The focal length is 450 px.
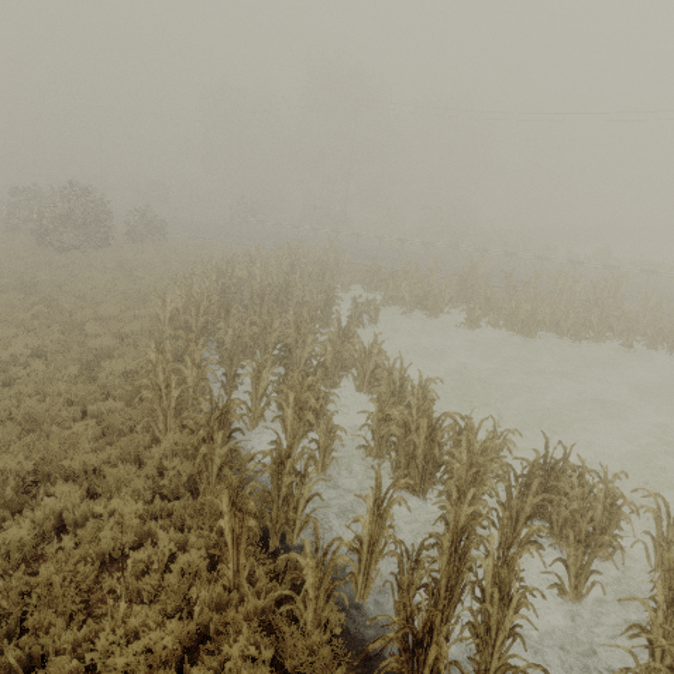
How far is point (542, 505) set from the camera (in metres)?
7.30

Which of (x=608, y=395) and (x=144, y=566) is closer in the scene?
(x=144, y=566)

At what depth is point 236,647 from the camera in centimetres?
481

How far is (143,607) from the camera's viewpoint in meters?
5.75

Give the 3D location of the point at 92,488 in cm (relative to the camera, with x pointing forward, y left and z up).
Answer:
(772, 381, -233)

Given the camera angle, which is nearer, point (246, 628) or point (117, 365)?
point (246, 628)

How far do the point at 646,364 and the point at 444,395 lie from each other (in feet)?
27.5

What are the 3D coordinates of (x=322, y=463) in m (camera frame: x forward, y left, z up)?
(8.32, 0.23, -2.20)

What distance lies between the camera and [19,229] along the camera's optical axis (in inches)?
1211

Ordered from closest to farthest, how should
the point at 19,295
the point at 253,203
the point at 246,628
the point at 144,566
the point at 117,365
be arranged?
the point at 246,628, the point at 144,566, the point at 117,365, the point at 19,295, the point at 253,203

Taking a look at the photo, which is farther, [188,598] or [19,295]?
[19,295]

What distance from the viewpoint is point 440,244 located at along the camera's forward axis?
3145cm

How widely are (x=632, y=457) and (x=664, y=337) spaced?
7.73 meters

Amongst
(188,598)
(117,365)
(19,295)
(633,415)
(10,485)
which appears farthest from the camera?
(19,295)

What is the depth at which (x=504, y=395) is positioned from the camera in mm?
12720

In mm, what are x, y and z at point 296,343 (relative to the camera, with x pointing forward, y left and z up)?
(11670, 980, -103)

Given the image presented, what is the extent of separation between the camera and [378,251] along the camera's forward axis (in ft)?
99.3

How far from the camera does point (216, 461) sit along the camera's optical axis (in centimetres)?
693

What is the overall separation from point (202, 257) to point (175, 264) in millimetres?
2050
